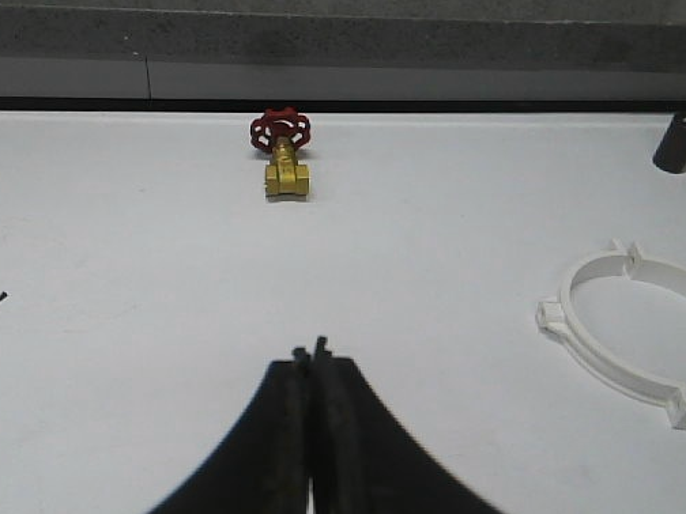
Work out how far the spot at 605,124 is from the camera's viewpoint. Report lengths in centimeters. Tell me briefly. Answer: From the lens, the spot at 605,124 is about 67.2 cm away.
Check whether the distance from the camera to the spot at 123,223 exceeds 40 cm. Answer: Yes
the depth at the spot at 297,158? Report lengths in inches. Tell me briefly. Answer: The spot at 297,158 is at a depth of 22.9 in.
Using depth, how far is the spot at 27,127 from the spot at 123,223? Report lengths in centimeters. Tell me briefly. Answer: The spot at 27,127 and the spot at 123,223 sit about 16.0 cm from each other.
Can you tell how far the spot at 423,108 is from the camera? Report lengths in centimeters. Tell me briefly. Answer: From where the picture was taken, the spot at 423,108 is about 65.7 cm away.
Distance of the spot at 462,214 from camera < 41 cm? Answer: No
